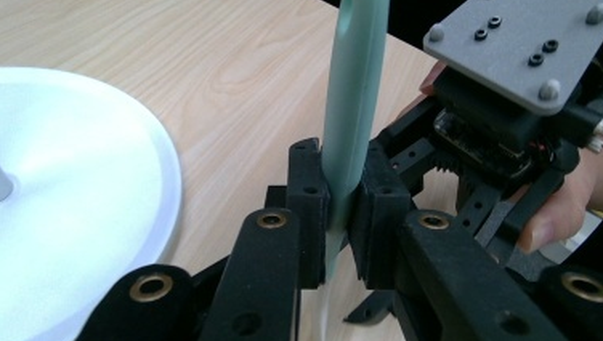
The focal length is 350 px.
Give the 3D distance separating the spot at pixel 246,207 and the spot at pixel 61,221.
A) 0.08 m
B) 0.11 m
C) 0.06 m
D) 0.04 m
B
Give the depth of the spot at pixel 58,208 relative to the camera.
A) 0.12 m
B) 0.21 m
B
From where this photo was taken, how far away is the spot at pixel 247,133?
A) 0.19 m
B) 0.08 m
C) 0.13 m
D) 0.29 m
D
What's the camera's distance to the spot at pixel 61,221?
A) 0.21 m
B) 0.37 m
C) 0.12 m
A
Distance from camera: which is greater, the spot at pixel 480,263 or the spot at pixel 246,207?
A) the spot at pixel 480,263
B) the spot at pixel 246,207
B
